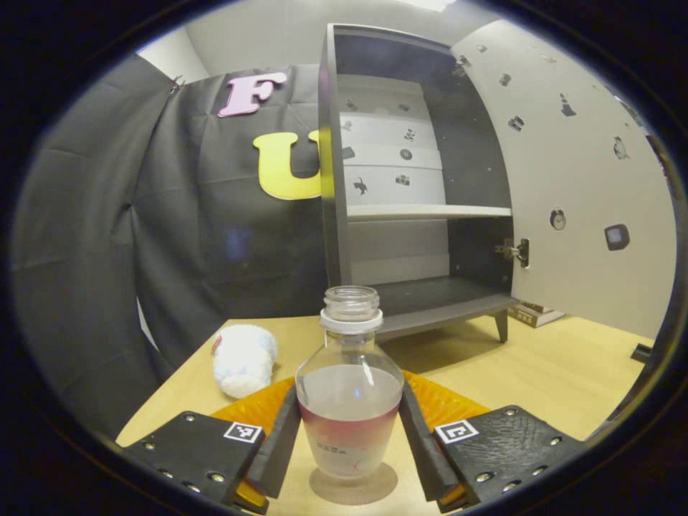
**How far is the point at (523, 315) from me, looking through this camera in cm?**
48.8

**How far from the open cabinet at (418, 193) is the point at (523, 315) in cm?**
51.6

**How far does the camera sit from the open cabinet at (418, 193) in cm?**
61.9

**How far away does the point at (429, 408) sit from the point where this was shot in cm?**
8.2

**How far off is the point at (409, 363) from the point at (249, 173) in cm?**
80.4

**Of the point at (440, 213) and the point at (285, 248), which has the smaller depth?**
point at (440, 213)

